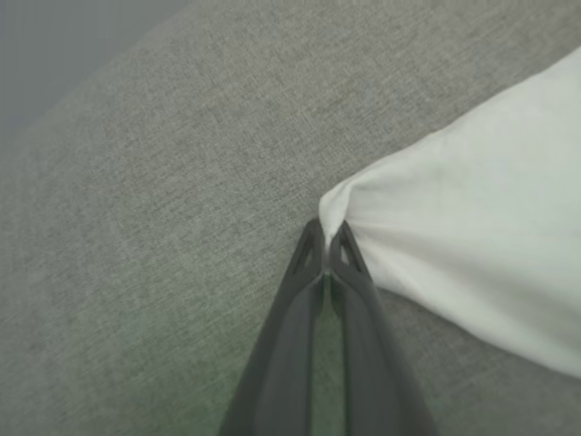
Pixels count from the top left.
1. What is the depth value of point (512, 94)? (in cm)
Somewhere near 8.0 centimeters.
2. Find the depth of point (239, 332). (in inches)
Point (239, 332) sits about 3.6 inches away.
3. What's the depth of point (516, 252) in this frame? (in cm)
Roughly 7.3 centimeters from the viewpoint.
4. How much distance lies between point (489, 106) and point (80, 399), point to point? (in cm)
The distance is about 16.1 centimeters.
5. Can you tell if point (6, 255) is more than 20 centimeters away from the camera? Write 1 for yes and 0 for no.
0
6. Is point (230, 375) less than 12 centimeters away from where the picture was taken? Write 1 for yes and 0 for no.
1
